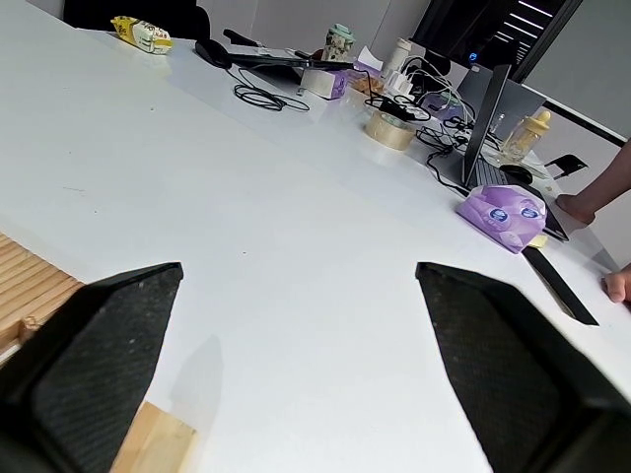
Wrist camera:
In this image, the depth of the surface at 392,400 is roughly 213 mm.
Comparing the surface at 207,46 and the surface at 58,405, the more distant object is the surface at 207,46.
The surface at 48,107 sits 324 mm from the camera.
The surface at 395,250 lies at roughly 365 mm from the camera.
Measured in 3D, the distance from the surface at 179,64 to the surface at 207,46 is 123 mm.
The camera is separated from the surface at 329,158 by 508 mm.
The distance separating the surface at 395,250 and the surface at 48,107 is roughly 422 mm.
